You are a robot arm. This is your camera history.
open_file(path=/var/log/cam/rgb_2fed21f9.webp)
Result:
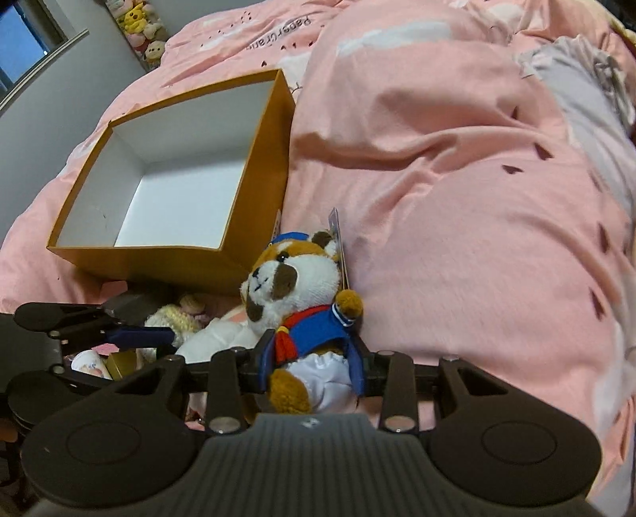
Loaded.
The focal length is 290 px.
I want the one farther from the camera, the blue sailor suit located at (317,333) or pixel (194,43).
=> pixel (194,43)
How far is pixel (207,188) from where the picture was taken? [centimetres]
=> about 37.8 cm
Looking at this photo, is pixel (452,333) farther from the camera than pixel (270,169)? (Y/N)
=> N
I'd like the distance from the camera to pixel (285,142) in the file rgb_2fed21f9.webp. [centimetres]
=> about 27.6 cm
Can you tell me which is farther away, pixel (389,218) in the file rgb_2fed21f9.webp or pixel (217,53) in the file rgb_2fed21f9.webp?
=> pixel (217,53) in the file rgb_2fed21f9.webp
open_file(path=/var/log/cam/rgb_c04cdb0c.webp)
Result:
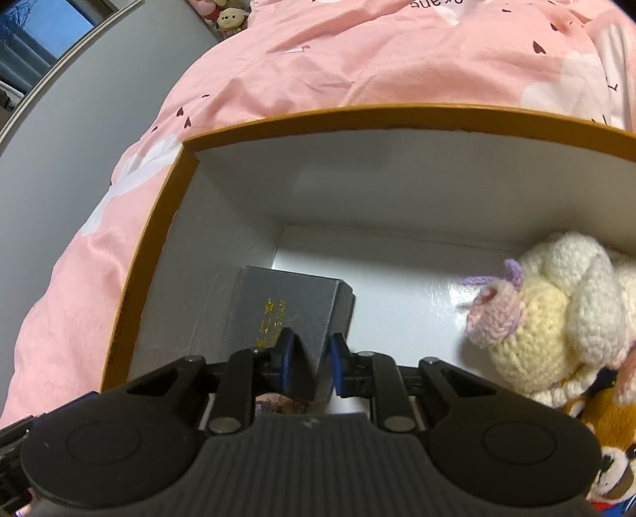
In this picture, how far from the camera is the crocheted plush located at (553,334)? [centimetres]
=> about 8.1 cm
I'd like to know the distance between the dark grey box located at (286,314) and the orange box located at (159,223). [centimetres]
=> about 7.6 cm
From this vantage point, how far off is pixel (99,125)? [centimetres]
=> about 87.2 cm
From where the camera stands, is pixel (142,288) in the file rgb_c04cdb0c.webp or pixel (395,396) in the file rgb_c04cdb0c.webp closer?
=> pixel (395,396) in the file rgb_c04cdb0c.webp
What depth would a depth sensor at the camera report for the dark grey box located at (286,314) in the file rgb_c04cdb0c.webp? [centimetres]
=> about 14.2 cm
